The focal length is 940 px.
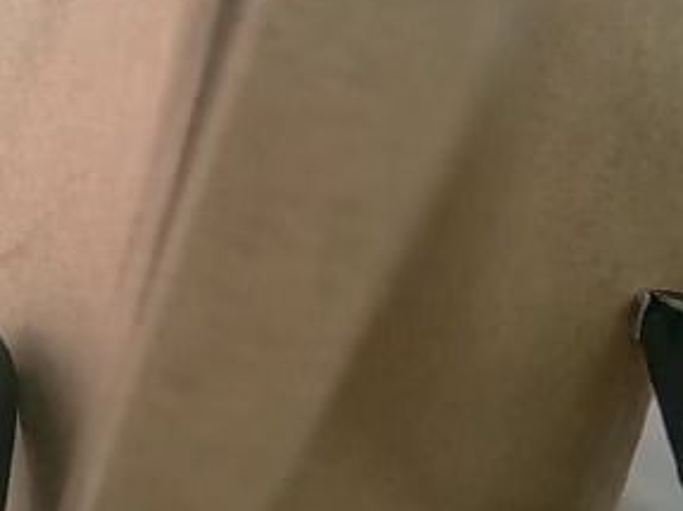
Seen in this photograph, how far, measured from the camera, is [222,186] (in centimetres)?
6.6

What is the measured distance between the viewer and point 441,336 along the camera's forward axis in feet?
0.299

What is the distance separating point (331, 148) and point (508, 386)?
1.55 inches

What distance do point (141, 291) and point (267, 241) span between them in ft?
0.033

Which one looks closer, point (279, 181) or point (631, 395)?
point (279, 181)

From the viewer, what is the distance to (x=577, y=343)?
99 millimetres

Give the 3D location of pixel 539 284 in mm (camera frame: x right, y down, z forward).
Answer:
(19, 3, 94)

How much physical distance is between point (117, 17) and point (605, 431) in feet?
0.220

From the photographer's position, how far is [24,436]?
88 mm

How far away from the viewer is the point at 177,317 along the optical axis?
0.069 metres

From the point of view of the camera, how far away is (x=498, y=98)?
8.2cm

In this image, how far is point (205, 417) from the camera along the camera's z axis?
0.243 ft

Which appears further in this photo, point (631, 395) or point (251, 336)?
point (631, 395)

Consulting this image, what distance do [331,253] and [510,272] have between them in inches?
0.96

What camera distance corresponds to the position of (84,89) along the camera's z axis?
0.079m

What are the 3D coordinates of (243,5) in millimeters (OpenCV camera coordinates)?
(-7, -16, 62)

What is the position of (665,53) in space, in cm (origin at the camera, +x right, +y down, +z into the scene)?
(2.9, -1.8, 9.0)

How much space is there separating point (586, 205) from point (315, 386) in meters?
0.033

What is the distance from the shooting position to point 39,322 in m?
0.084

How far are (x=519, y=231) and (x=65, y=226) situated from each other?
0.042 meters
